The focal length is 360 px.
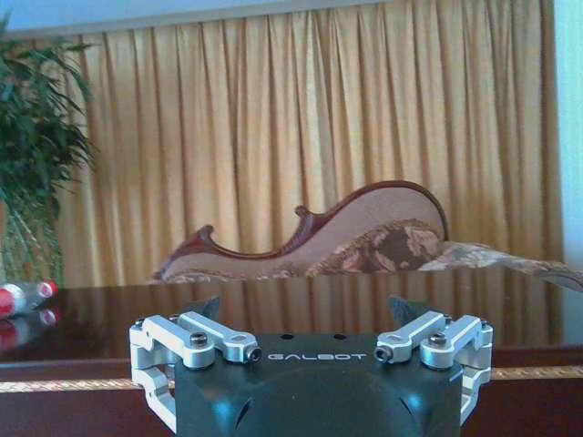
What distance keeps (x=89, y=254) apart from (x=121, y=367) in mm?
2563

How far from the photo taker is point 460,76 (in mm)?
2498

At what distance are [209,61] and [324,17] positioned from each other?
2.897 ft

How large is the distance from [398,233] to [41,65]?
2219 millimetres

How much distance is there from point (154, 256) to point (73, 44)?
1.674 meters

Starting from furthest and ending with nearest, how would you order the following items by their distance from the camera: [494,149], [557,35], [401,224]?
[494,149]
[557,35]
[401,224]

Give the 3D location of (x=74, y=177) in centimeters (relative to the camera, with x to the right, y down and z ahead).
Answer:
(-160.4, -32.9, 265.2)

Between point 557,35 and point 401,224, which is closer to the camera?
point 401,224

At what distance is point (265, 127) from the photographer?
101.81 inches

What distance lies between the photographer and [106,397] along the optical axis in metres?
0.471

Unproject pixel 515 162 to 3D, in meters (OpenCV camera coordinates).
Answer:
(1.617, -0.416, 2.520)

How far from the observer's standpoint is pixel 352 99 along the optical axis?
2.525m

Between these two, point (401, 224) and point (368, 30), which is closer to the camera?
point (401, 224)

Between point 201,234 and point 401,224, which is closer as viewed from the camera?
point 401,224

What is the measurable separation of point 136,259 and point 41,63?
1.396 m

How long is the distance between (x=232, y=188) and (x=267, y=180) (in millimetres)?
257

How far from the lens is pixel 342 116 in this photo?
255.9cm

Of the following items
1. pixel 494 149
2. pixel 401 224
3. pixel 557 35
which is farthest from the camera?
pixel 494 149

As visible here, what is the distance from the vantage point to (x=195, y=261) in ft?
6.675

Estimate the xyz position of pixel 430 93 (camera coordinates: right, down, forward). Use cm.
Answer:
(100.8, -90.4, 251.1)

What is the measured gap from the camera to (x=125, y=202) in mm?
2673

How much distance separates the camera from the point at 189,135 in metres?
2.628

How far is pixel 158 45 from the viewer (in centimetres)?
260.0
